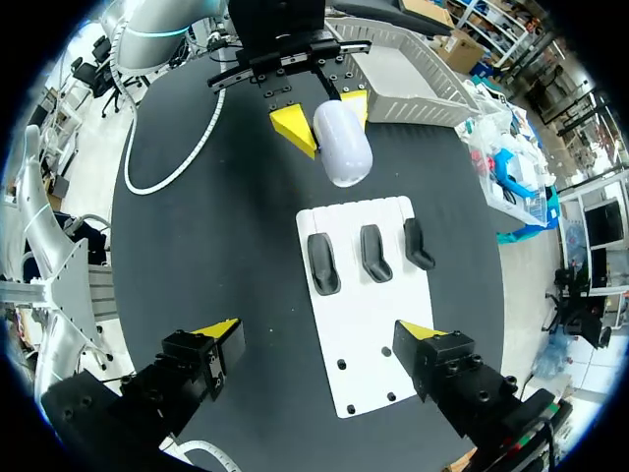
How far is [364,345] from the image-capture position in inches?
9.44

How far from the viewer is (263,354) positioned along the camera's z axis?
0.237m

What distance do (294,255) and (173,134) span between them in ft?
1.048

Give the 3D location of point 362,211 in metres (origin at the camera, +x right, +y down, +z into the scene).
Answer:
(0.056, -0.045, 0.262)

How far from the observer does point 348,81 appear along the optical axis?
10.5 cm

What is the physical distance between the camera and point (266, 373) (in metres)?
0.233

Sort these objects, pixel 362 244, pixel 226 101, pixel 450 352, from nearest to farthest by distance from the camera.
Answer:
pixel 450 352 → pixel 362 244 → pixel 226 101

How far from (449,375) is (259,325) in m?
0.232

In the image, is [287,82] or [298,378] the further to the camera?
[298,378]

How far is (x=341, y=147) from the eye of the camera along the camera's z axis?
0.092m

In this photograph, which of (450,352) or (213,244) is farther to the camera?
(213,244)

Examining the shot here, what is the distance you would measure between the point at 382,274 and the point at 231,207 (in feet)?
0.686

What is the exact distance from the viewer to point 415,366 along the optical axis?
0.076 m

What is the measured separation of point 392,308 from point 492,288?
22.2 cm

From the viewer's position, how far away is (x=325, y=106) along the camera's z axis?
3.65 inches

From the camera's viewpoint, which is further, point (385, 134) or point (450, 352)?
point (385, 134)

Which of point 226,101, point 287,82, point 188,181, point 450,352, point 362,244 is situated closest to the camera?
point 450,352

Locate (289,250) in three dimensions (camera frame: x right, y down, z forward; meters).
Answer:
(-0.037, 0.004, 0.257)

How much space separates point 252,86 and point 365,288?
403mm

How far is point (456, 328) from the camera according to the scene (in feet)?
0.847

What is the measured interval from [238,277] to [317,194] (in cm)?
15.0

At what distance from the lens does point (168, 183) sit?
0.254m

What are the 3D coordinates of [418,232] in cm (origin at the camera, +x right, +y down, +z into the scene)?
(12.3, -1.8, 23.6)
